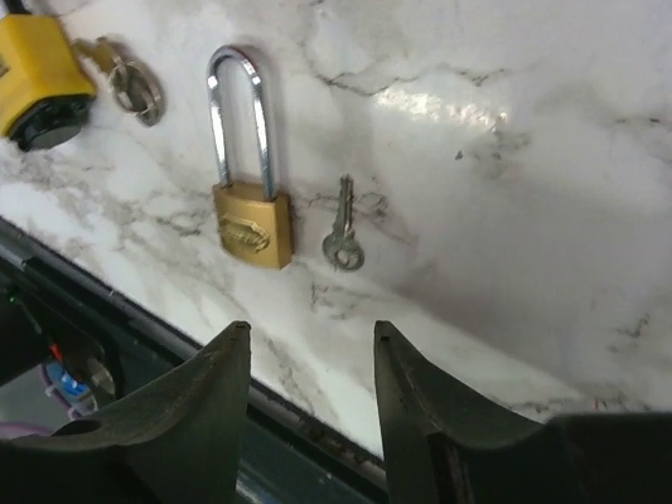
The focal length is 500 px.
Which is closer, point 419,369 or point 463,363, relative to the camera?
point 419,369

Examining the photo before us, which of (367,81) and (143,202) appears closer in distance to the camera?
(367,81)

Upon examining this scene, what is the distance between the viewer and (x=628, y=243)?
0.11 m

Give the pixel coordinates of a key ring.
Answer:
(127, 82)

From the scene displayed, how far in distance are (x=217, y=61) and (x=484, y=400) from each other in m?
0.13

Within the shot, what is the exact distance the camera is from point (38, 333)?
36.3cm

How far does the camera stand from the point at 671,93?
0.10 m

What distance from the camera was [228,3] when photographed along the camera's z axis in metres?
0.15

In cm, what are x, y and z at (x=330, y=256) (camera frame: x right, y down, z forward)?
(-0.2, 0.2, 17.2)

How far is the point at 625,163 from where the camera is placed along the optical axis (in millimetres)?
108

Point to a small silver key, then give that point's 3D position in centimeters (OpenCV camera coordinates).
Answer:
[344,227], at (0.3, -0.8, 16.3)

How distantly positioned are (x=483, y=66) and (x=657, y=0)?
3.5cm

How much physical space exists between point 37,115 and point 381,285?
0.510ft

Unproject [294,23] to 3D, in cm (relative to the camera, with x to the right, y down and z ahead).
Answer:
(-1.2, -6.5, 14.1)

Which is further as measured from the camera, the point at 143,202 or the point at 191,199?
the point at 143,202

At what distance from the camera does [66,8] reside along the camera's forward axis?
199 millimetres

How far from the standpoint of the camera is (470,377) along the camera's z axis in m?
0.16

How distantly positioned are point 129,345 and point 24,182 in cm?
11.8

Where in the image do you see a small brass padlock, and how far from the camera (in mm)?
[251, 216], 172 mm

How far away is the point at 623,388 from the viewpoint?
13.0 cm
